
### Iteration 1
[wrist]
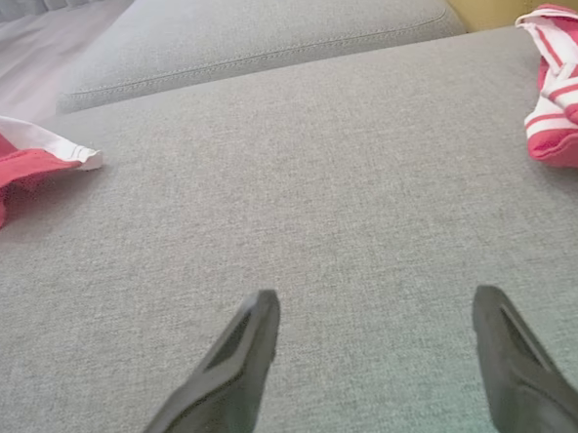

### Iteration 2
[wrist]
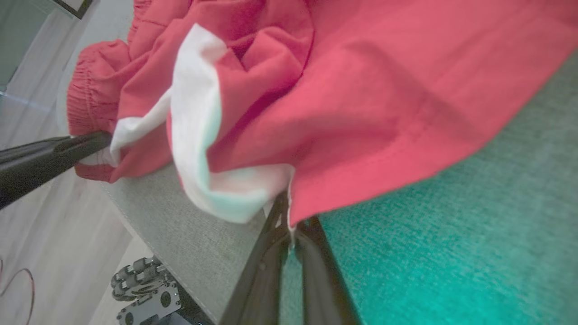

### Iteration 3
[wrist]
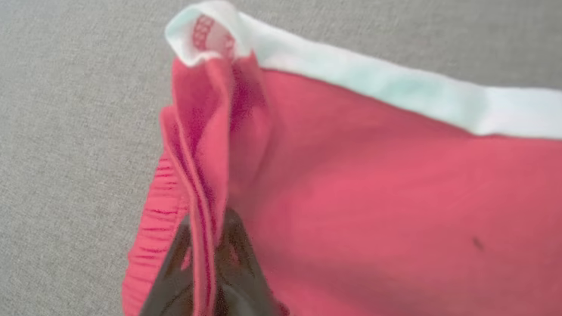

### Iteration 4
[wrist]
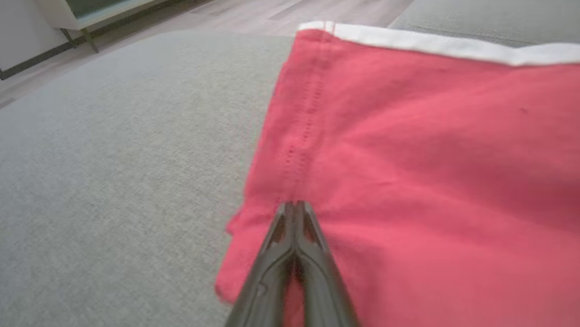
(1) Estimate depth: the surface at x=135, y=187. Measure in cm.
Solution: 16.8 cm.
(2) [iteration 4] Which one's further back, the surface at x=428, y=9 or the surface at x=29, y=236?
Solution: The surface at x=428, y=9.
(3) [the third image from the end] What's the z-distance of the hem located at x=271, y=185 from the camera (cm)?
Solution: 8.7 cm.
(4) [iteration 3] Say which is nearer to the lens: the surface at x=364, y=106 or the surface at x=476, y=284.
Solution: The surface at x=476, y=284.
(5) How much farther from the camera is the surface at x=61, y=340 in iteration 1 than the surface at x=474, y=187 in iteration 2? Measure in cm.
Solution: 12.7 cm.
